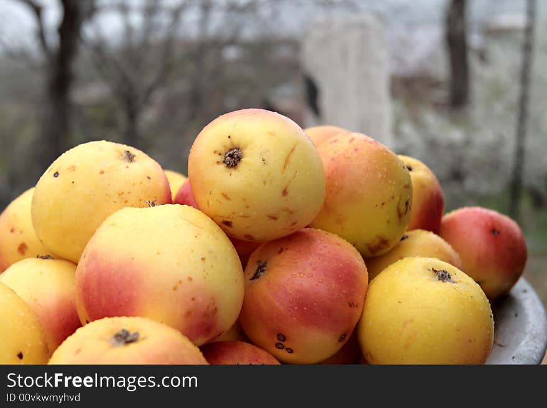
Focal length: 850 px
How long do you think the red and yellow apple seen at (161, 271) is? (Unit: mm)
About 76 mm, I think.
